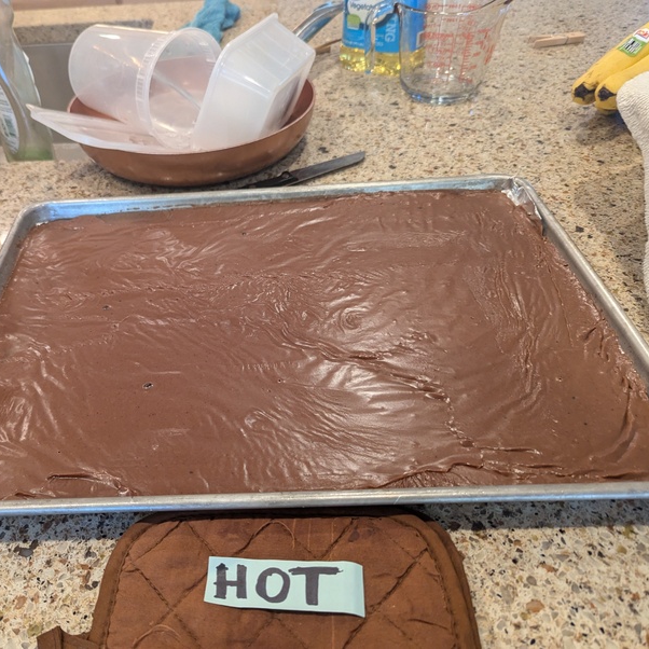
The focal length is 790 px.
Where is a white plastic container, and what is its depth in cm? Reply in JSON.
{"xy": [145, 78], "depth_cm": 73.9}
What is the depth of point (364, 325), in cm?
60.4
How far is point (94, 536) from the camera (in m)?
0.522
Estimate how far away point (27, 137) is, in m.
0.843
